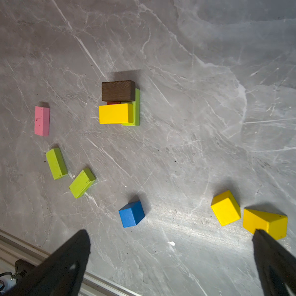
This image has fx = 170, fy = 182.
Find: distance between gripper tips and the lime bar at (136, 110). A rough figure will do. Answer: 23 centimetres
